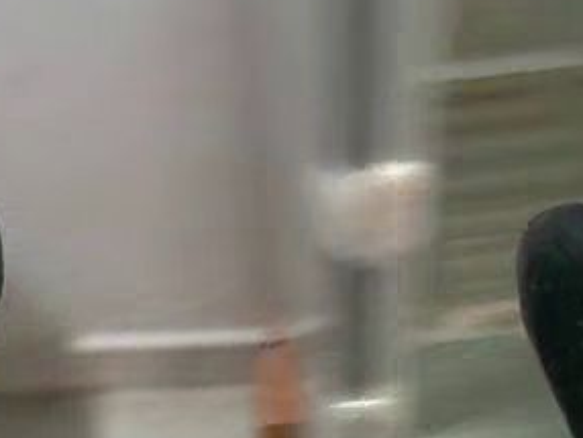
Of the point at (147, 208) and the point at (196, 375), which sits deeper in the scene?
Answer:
The point at (196, 375)
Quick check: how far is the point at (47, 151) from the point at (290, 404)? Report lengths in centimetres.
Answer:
34.6 cm
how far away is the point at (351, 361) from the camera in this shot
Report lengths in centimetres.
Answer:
36.1 cm
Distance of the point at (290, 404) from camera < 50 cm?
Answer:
No
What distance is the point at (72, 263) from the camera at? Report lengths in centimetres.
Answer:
89.2 cm
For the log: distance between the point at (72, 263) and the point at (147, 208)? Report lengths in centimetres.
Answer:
11.2 cm
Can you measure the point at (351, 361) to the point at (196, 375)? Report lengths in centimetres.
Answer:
65.7 cm
